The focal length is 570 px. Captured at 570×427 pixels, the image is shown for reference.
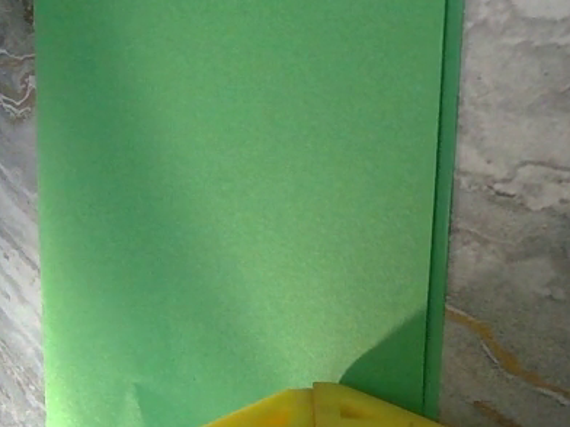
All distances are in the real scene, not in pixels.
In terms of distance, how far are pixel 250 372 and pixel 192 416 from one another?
22mm

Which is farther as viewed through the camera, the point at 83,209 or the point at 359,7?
the point at 83,209

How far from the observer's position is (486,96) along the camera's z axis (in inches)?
2.72

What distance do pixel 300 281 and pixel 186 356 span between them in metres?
0.04

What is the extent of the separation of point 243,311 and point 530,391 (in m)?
0.05

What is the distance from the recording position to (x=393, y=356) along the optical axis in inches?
3.32

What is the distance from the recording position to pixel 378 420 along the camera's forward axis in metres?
0.08

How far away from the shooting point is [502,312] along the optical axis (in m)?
0.07

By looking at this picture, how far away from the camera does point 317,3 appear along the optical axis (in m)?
0.08

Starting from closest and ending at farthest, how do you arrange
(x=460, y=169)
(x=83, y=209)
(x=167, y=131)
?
(x=460, y=169)
(x=167, y=131)
(x=83, y=209)

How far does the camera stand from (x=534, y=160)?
0.07 m

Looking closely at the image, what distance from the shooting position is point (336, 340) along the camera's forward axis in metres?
0.09

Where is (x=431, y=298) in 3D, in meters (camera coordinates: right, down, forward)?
(0.020, 0.012, 0.079)

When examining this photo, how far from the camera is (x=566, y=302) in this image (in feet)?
0.22

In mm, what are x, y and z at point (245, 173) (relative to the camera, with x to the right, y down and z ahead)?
(-7, -7, 97)

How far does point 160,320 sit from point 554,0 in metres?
0.09

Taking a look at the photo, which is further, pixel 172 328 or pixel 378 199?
pixel 172 328

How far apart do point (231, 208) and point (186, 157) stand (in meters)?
0.01

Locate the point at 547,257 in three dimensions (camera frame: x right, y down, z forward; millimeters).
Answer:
(32, 5, 68)

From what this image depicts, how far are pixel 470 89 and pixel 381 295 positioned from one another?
0.03 metres

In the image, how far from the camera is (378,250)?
0.08m

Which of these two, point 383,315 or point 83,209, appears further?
point 83,209

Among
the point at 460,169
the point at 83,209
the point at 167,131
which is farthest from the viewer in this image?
the point at 83,209
